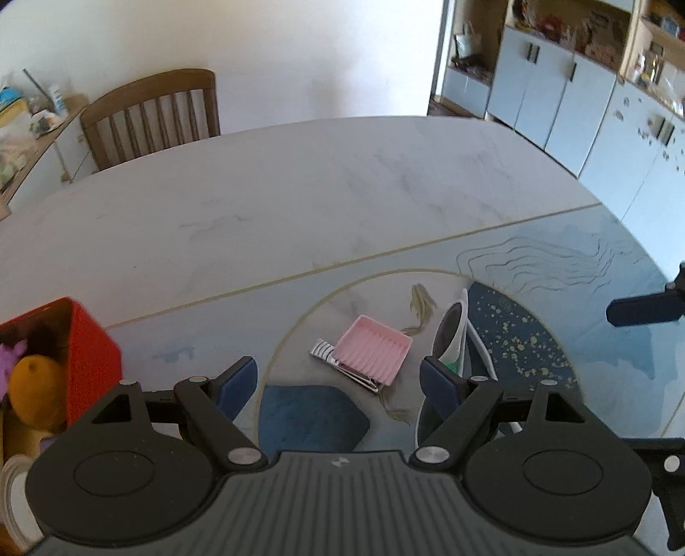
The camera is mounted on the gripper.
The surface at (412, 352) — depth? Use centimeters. 21.8 cm, roughly.
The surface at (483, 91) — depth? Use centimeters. 206.6 cm, roughly.
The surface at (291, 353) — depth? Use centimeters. 21.6 cm, roughly.
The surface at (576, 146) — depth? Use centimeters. 148.4 cm, roughly.
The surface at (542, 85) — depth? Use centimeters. 151.5 cm, roughly.
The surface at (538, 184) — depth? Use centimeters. 38.3 cm, roughly.
